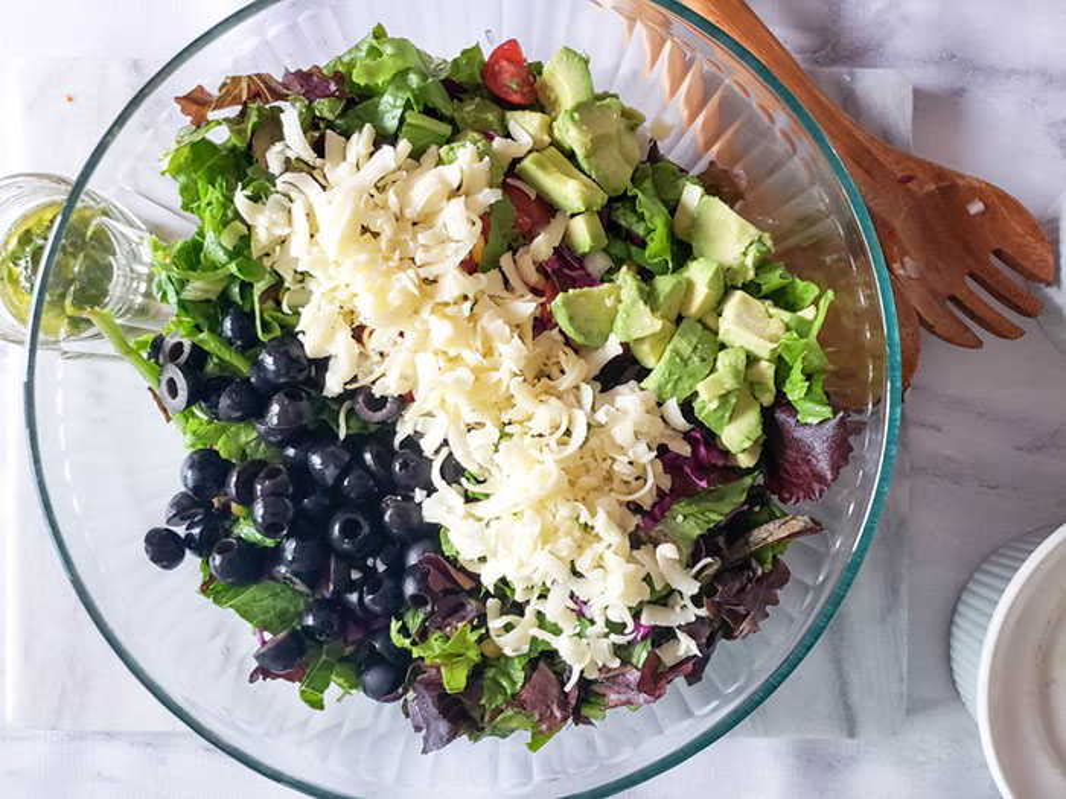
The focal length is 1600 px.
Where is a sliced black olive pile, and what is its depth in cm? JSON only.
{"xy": [303, 506], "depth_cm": 43.1}
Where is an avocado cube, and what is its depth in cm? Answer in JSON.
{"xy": [599, 142], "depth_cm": 42.5}
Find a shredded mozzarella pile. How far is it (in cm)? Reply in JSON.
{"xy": [478, 384], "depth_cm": 40.5}
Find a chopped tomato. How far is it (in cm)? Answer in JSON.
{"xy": [509, 75], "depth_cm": 43.8}
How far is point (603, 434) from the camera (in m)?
0.410
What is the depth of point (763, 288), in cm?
42.6
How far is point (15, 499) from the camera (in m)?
0.521
